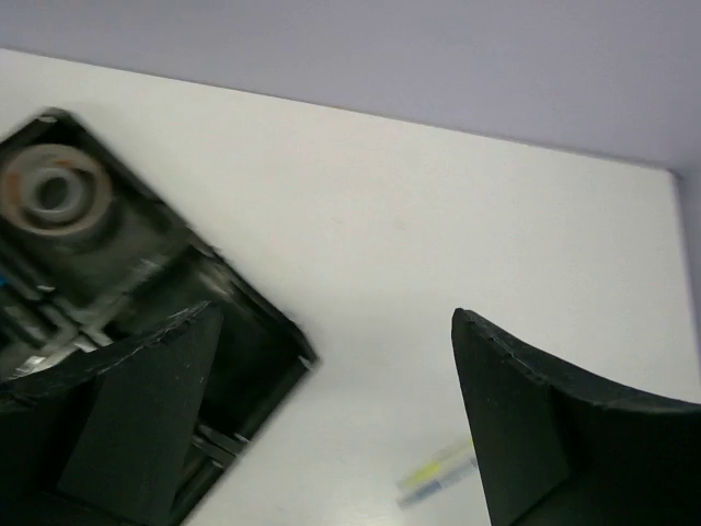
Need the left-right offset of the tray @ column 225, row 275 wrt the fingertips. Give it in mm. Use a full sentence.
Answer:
The lateral shift required before the jaws line up with the tray @ column 225, row 275 is 108mm left.
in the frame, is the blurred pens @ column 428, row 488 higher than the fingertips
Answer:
No.
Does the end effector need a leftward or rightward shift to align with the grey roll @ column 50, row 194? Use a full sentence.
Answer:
In the photo, the grey roll @ column 50, row 194 is found to the left of the gripper.
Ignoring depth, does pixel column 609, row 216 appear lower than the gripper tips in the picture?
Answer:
No.
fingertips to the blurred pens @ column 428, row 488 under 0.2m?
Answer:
no
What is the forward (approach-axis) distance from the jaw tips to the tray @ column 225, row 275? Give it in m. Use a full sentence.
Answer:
The remaining forward travel before the fingers are even with the tray @ column 225, row 275 is 0.156m.
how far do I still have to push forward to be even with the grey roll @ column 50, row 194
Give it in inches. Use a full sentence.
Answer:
Only counting the approach direction, the grey roll @ column 50, row 194 is forward of the fingertip plane by 8.4in.
